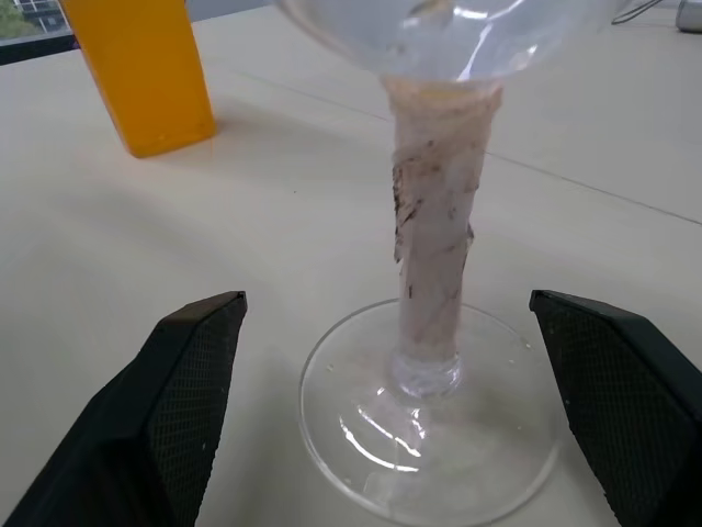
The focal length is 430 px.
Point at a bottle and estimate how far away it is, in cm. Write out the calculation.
Location: (137, 43)
Edges: (95, 82), (196, 48)
Size in the image = √((196 − 95)² + (82 − 48)²) = 107 px
Real size ≈ 5.8 cm
Distance = focal length × real size / size in the image = 430 × 5.8 / 107 = 23.3 cm
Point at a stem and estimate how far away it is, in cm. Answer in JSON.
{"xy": [442, 120], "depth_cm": 6.7}
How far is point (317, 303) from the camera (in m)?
0.14
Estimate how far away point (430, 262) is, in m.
0.09
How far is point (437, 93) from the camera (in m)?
0.07
